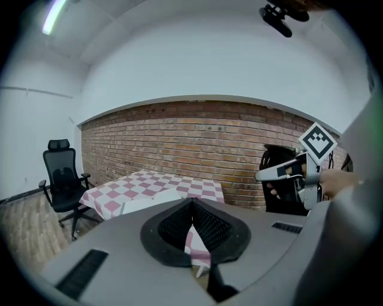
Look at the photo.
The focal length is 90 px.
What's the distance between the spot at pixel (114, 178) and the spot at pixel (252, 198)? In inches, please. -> 69.8 in
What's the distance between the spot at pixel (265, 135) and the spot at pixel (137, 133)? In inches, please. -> 49.7 in
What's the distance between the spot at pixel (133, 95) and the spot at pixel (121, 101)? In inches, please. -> 7.2 in
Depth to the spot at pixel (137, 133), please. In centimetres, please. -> 91.1 cm
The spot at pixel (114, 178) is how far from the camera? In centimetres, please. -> 109.1 cm
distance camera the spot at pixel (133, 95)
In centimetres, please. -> 72.2 cm
